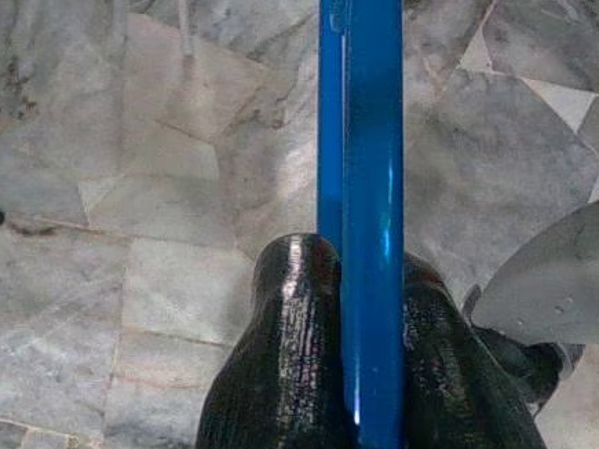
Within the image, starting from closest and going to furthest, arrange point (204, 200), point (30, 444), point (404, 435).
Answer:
point (404, 435), point (30, 444), point (204, 200)

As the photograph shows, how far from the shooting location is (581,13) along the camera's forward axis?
44.36 inches

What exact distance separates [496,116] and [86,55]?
780 mm

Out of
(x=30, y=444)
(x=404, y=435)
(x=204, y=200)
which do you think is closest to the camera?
(x=404, y=435)

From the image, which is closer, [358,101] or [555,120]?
[358,101]

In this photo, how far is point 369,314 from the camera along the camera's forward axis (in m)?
0.06

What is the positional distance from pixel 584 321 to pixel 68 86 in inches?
38.74

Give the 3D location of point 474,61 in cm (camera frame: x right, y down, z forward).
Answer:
(33.8, -31.4, 107.6)

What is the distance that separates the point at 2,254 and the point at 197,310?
33.4cm

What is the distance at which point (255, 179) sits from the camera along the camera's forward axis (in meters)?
0.95

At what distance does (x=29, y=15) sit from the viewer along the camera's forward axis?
3.685 feet

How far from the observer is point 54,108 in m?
1.02

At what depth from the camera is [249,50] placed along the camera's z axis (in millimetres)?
1083

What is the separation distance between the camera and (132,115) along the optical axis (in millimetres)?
1013

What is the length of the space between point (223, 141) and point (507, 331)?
0.69 meters

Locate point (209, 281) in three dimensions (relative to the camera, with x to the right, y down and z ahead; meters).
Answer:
(-0.139, 0.090, 0.871)

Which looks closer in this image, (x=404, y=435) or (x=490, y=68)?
(x=404, y=435)

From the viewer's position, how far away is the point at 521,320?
14.93 inches

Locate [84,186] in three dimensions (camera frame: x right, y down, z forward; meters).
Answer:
(-0.363, -0.063, 0.946)

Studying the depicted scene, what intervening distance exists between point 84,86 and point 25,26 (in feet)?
0.68

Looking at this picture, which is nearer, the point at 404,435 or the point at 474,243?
the point at 404,435

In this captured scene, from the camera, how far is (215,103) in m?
1.02

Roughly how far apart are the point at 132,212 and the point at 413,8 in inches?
27.13
